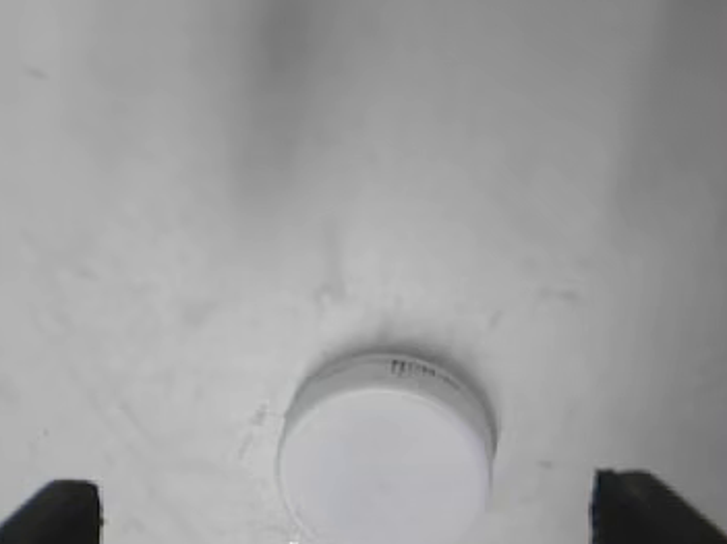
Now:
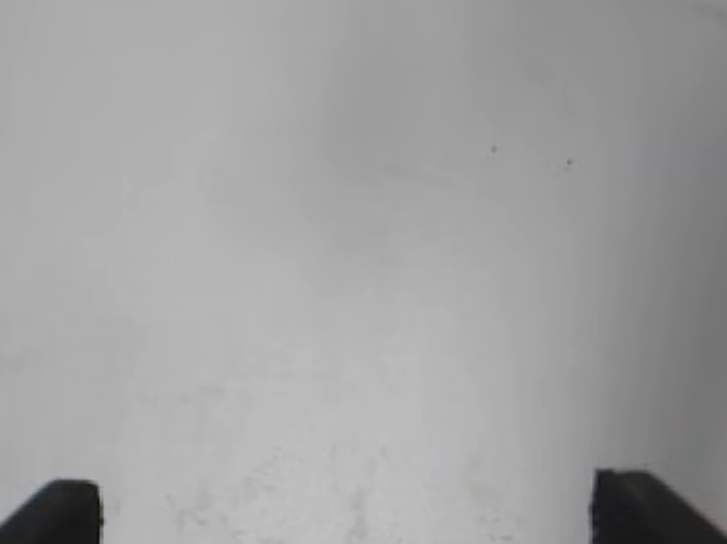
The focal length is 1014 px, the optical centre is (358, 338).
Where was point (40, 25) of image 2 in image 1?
out of view
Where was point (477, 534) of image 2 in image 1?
[522, 289]
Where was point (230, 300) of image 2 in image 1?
out of view
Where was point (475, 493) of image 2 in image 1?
[522, 224]
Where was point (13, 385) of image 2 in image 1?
out of view
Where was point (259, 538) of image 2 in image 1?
[178, 297]
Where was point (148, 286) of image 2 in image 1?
out of view
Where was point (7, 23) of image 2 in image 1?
out of view
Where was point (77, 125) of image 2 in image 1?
out of view
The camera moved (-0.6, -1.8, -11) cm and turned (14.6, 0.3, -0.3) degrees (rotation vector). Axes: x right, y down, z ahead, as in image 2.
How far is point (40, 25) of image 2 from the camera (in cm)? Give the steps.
Match in image 1: out of view, so can't triangulate
Estimated depth ~ 26.5 cm
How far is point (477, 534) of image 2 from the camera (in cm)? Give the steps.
Match in image 1: (522, 289)
Lens distortion: small
With the camera's turn undone = (522, 289) rotated by (-14.6, -0.3, 0.3) degrees = (519, 551)
Shift in x = 519 - 477 = 42 px
Pixels from centre = 519 - 358 = 161 px
Depth = (focal length * move right - pixels from centre * move ahead) / shift = (1014 * (-0.6) - 161 * (-11)) / 42 = (-608.4 - (-1771)) / 42 = 1162.6 / 42 = 27.7 cm
